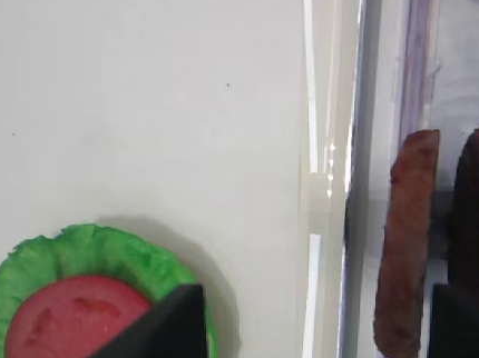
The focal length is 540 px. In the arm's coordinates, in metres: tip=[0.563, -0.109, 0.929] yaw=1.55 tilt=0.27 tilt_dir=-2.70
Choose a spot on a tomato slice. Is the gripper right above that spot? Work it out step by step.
Tomato slice: pixel (76, 314)
Spot straight below the gripper: (350, 219)
Error right in the image ≈ -0.123 m
Error up in the image ≈ -0.043 m
Image right, in the arm's axes = (cos(yaw), sin(yaw)) = (cos(1.55), sin(1.55)) = (0.021, 1.000)
Image up, in the arm's axes = (-sin(yaw), cos(yaw)) = (-1.000, 0.021)
Move = error right × image right + error up × image up = -0.123 × (0.021, 1.000) + (-0.043) × (-1.000, 0.021) = (0.040, -0.124) m
Goal = tip + move = (0.563, -0.109) + (0.040, -0.124) = (0.603, -0.233) m
Distance to move = √(0.040² + (-0.124)²) = 0.130 m
Lined up (within 0.02 m)? 0.130 ≥ 0.02, so no
